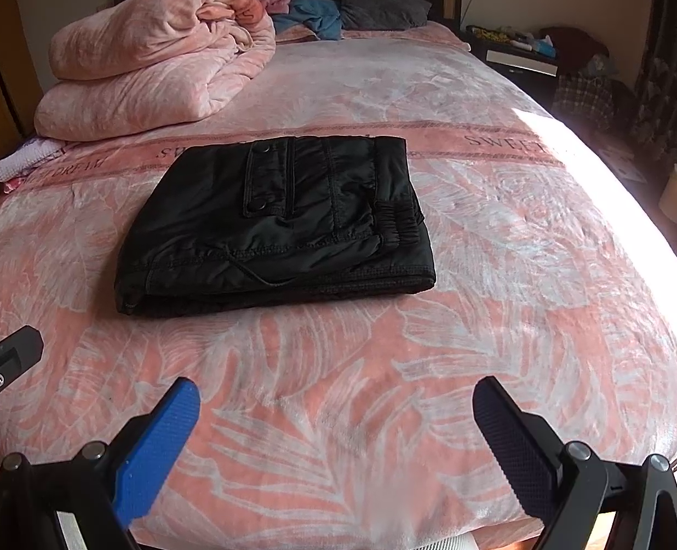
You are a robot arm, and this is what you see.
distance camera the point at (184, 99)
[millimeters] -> 610 mm
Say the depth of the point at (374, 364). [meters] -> 0.28 m
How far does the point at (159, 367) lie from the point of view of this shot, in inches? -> 11 in
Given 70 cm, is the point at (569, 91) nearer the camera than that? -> no
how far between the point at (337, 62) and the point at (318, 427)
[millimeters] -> 1013 mm
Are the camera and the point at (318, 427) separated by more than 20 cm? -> yes
